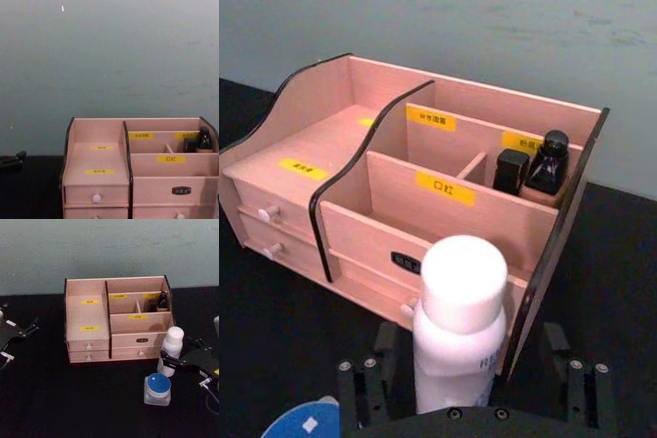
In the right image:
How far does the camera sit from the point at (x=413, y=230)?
12.2 in.
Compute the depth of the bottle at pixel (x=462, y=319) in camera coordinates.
5.6 in.
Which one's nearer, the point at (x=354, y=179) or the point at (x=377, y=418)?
The point at (x=377, y=418).
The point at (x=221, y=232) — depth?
14.5 in.
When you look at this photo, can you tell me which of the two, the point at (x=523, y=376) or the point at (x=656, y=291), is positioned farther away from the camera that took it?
The point at (x=656, y=291).
